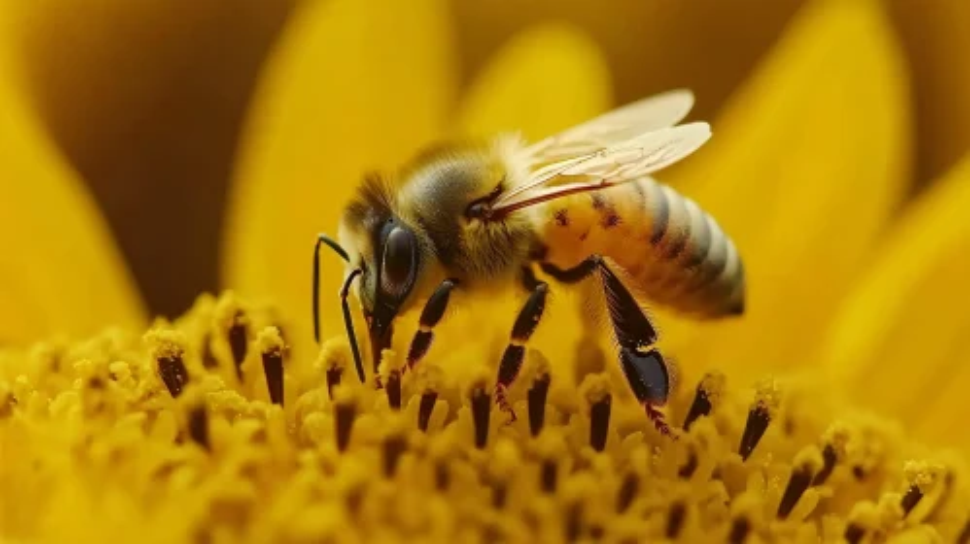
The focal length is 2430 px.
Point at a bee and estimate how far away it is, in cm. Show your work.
Location: (547, 234)
Endpoints: (313, 257), (718, 226)
Apparent span = √((718 - 313)² + (257 - 226)²) = 406 px
True span ≈ 1.2 cm
Distance = focal length × true span / apparent span = 2430 × 1.2 / 406 = 7.2 cm
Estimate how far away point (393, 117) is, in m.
0.10
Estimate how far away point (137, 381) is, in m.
0.07
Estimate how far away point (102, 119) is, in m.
0.11
